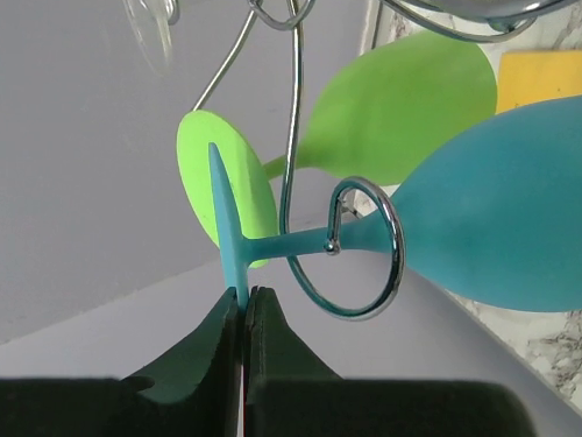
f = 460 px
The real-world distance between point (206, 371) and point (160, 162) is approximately 0.492 m.
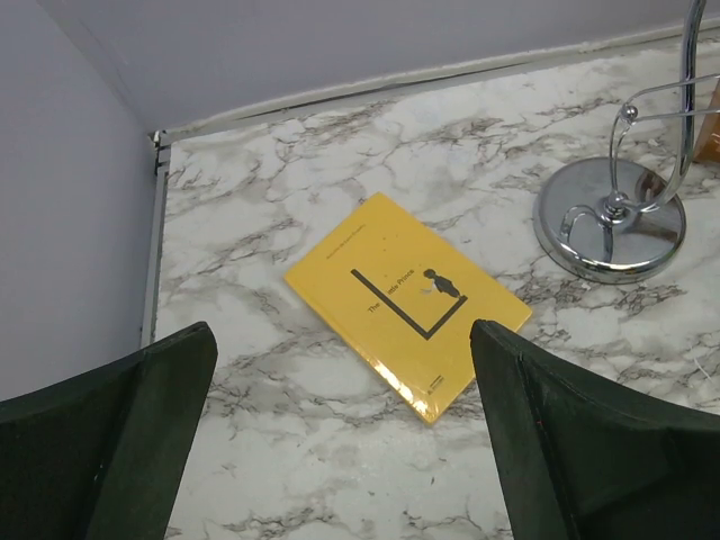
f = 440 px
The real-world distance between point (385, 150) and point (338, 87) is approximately 0.132 m.
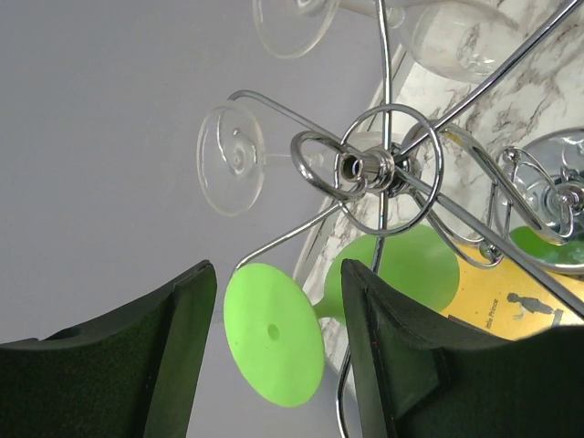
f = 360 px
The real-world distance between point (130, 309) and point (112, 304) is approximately 0.478 m.
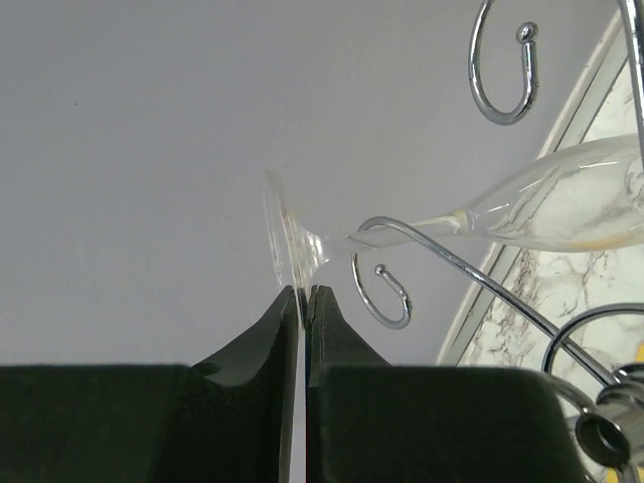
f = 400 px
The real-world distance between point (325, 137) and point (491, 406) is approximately 0.353 m.
